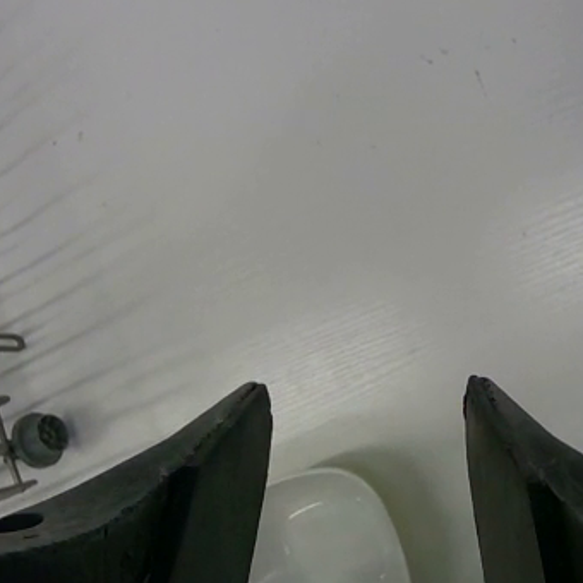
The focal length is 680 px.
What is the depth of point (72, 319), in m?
0.451
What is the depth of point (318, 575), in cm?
40.9
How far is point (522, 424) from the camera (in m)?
0.112
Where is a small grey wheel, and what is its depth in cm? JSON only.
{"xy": [38, 434], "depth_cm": 41.3}
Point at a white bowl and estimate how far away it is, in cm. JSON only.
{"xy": [328, 568], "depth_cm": 40.8}
